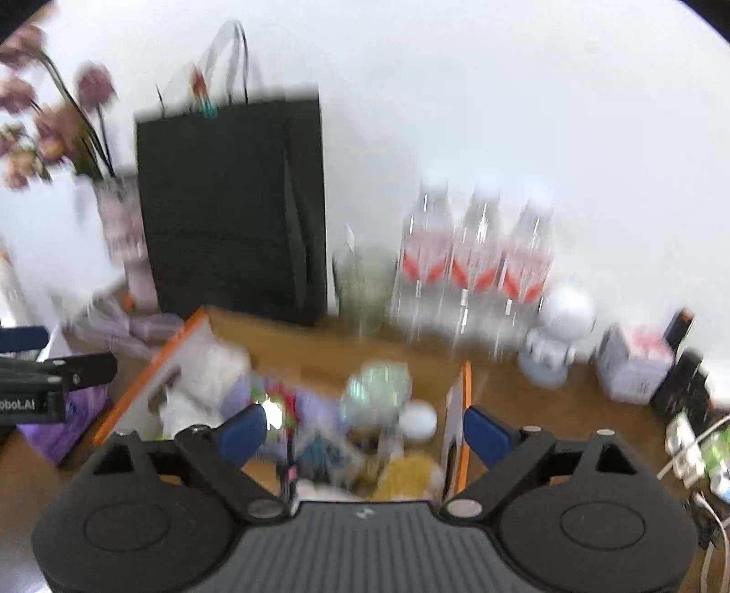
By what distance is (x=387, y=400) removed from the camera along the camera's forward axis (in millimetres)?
334

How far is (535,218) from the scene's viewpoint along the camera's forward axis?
34.7 centimetres

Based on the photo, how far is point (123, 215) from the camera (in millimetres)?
406

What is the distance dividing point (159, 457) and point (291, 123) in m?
0.333

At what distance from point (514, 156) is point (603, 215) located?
0.140 m

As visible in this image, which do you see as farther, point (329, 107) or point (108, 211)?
point (108, 211)

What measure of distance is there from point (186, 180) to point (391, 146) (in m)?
0.258

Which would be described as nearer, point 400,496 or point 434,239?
point 400,496

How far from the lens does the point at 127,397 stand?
284 mm

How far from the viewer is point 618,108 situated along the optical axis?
25.0 centimetres

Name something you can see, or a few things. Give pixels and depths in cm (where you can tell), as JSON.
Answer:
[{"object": "glass", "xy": [365, 287]}, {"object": "clear green ball", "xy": [376, 392]}, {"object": "blue wrapper", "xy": [319, 451], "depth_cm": 30.7}]

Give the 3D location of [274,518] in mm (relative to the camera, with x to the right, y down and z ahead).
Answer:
(-16, 34, 53)

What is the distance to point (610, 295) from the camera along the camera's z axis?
397 millimetres

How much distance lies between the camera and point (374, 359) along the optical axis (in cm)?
37.2

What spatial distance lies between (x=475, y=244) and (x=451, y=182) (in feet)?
0.274

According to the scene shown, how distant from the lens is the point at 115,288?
56.7 cm

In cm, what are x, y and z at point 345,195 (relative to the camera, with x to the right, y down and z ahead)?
(-2.8, -17.8, 43.0)

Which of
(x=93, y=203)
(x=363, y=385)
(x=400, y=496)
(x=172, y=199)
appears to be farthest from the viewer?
(x=93, y=203)
